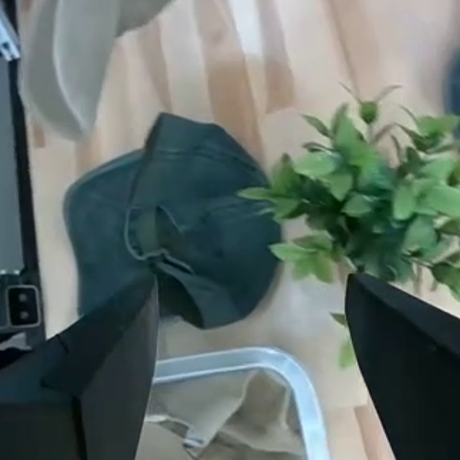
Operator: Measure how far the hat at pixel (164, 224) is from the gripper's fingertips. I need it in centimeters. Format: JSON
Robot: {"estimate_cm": 35.7}
